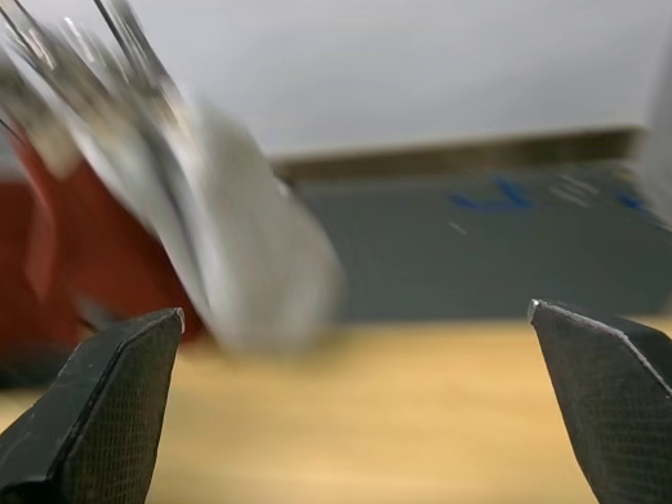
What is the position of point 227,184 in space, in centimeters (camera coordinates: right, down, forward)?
(-5.6, -3.5, 25.8)

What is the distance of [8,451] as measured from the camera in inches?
2.22

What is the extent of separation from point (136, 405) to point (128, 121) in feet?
0.619

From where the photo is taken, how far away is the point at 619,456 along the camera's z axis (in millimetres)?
74

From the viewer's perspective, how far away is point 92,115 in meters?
0.223

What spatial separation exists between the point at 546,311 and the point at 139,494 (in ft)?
0.267

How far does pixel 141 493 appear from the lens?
0.250 feet

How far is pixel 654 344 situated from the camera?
0.074 m

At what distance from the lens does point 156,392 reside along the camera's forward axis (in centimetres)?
8.6

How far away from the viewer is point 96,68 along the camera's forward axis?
21.7 cm

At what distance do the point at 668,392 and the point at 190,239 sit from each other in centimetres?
23.6

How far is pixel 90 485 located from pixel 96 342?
0.076 feet

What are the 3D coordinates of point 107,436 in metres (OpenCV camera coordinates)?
(-0.030, 0.025, 0.065)

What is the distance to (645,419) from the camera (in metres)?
0.069

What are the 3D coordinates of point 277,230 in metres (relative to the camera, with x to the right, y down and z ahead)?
(-0.034, -0.013, 0.297)

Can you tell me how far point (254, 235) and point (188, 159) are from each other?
0.059m

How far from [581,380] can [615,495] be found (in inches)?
0.72

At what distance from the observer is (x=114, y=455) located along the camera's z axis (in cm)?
6.7
